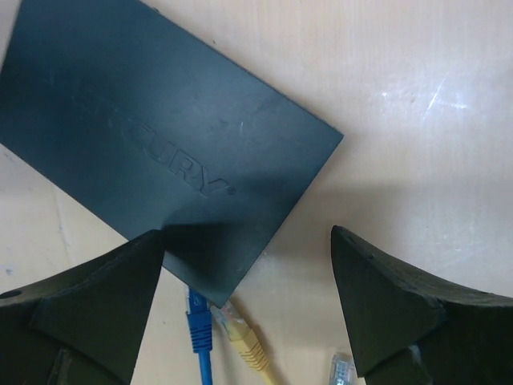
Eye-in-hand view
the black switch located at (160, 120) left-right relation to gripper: left
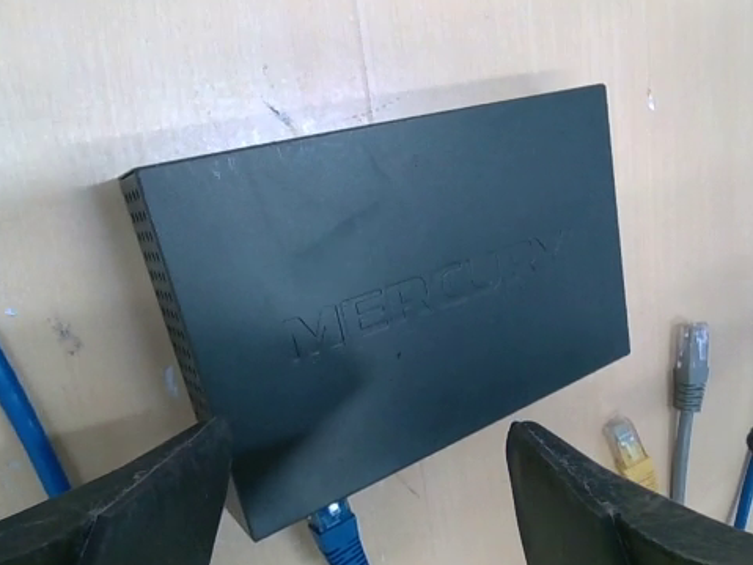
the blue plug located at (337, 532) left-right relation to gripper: left
